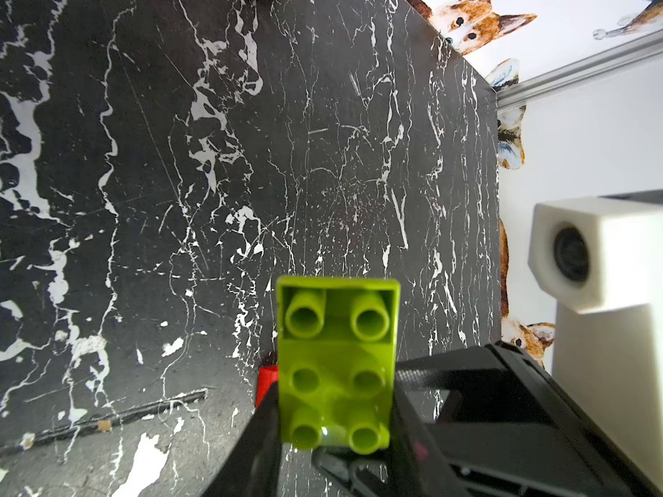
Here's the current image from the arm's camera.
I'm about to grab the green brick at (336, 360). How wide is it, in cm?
Roughly 3.3 cm.
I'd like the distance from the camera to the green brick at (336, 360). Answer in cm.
Roughly 8.0 cm.
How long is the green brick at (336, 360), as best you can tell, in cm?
Looks like 4.6 cm.
